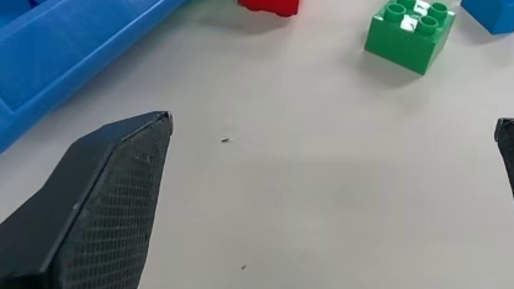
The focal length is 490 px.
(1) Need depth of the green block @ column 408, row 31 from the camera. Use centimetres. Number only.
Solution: 22.6
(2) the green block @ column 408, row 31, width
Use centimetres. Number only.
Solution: 3.4
